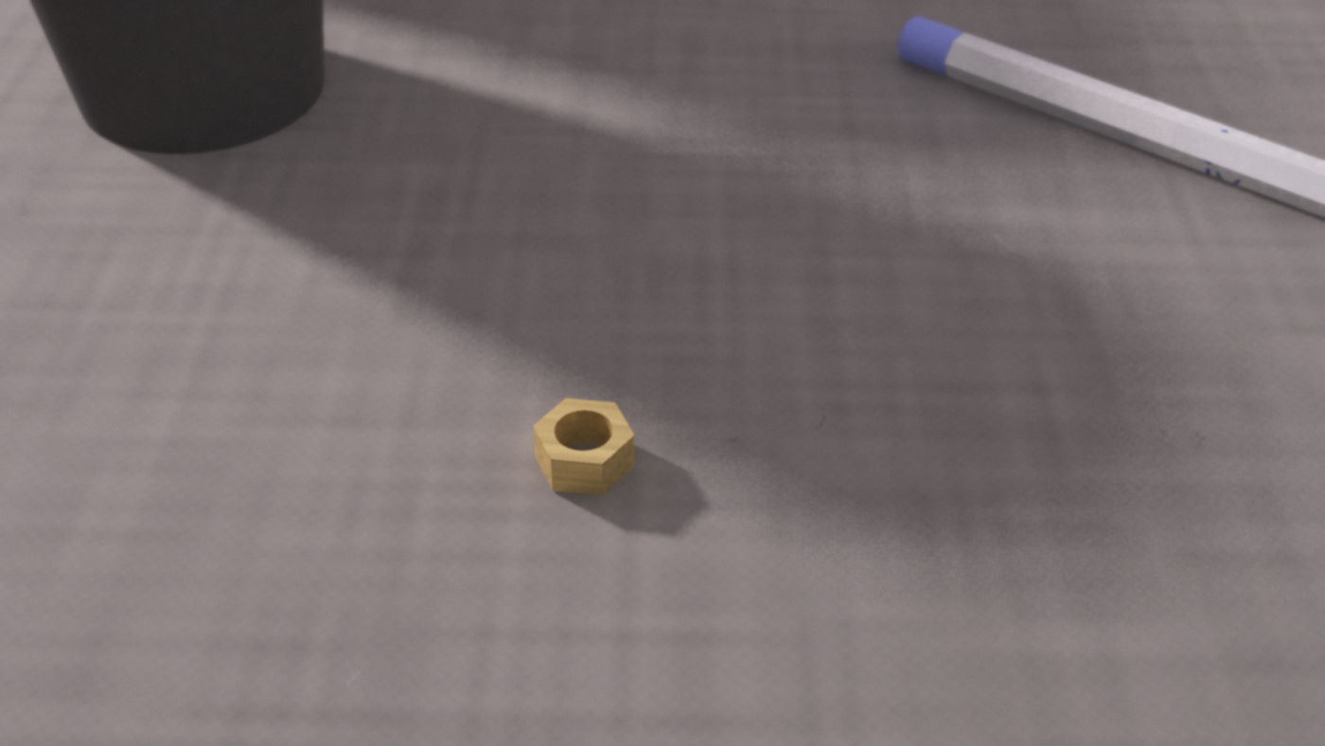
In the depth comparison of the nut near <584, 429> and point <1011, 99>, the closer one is the nut near <584, 429>.
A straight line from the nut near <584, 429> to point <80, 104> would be 5 inches long.
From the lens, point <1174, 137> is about 11 inches away.
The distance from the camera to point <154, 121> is 11 inches.
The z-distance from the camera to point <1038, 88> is 11 inches.
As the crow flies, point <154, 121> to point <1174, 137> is 7 inches.
